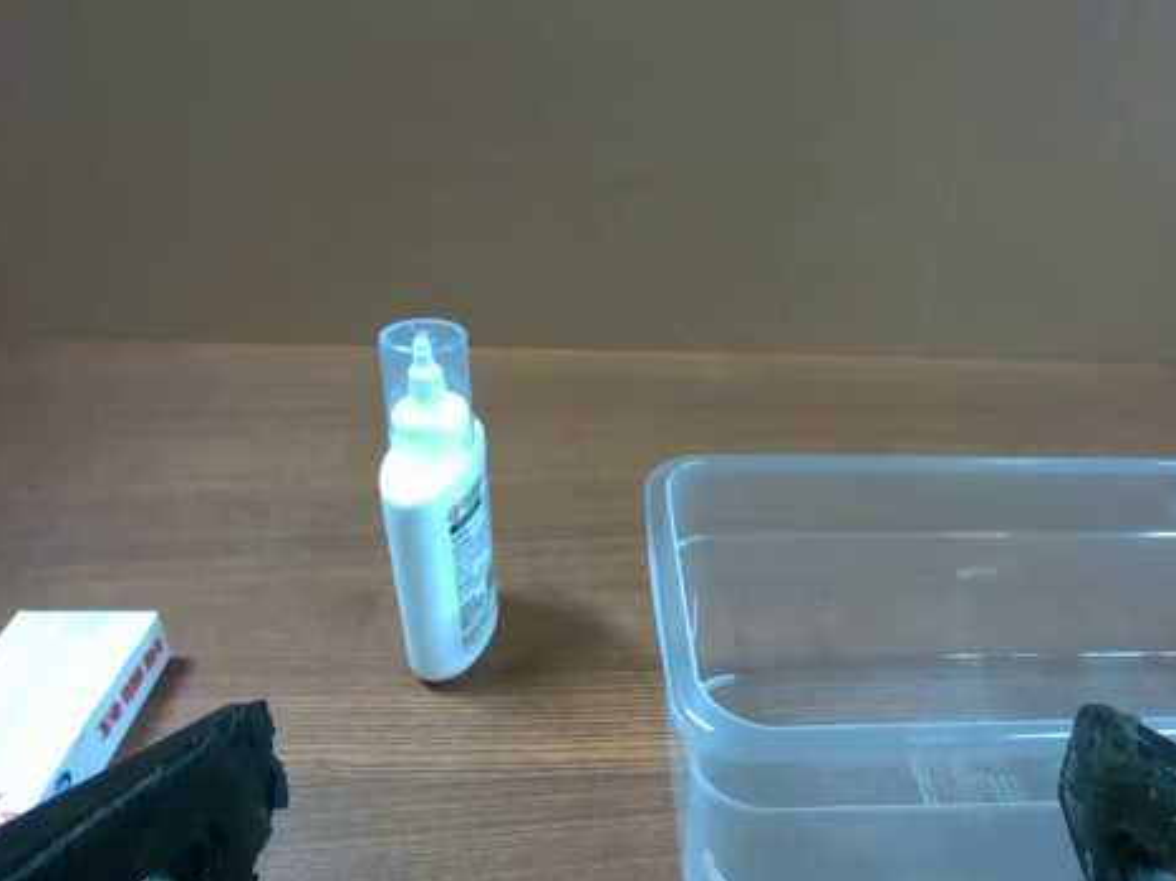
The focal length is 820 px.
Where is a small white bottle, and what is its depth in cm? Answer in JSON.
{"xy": [435, 465], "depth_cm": 28.6}
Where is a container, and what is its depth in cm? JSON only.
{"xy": [917, 602], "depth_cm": 33.8}
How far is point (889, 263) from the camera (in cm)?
60.7
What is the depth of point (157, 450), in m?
0.471
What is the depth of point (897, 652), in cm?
35.2
